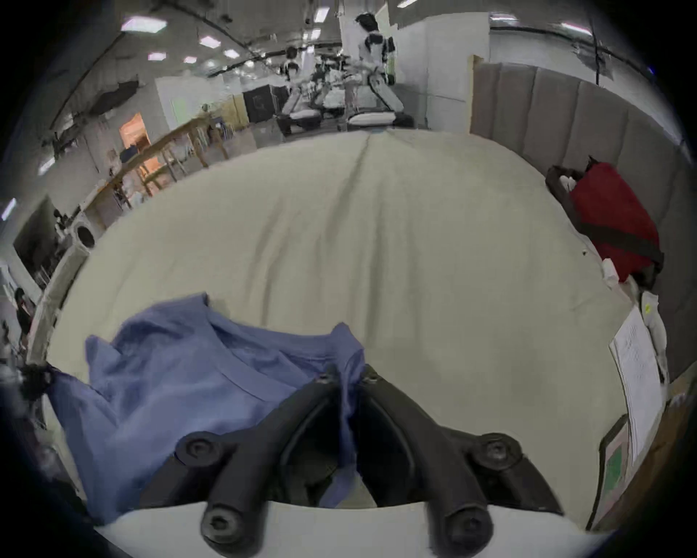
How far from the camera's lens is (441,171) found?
35.4cm

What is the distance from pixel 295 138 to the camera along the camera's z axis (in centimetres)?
263.3

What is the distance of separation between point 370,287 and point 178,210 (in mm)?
552

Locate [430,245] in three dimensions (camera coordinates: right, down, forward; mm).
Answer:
(96, -40, 227)

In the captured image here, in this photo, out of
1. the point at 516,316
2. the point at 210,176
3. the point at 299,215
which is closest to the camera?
the point at 516,316

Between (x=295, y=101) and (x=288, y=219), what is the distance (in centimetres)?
348.0

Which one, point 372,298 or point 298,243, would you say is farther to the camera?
point 298,243

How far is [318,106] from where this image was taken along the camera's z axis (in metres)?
3.050

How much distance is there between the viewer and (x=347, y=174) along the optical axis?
1.204 feet

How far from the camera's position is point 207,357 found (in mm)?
137

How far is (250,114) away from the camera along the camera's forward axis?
4.998m

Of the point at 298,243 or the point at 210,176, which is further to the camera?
the point at 210,176

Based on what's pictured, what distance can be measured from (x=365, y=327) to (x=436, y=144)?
601mm

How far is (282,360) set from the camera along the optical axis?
13.5 centimetres

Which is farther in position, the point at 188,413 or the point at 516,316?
the point at 516,316

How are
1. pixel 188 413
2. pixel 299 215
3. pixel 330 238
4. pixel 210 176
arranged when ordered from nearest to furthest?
1. pixel 188 413
2. pixel 330 238
3. pixel 299 215
4. pixel 210 176

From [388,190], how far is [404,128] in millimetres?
1993

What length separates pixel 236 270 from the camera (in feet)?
0.761

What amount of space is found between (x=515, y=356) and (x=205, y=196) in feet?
2.144

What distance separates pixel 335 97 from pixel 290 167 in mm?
4409

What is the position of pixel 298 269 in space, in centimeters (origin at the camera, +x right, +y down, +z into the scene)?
(-5.5, -1.2, 22.3)

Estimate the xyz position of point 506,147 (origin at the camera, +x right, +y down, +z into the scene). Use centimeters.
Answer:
(54.1, -45.2, 47.2)

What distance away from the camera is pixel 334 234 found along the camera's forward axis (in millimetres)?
252
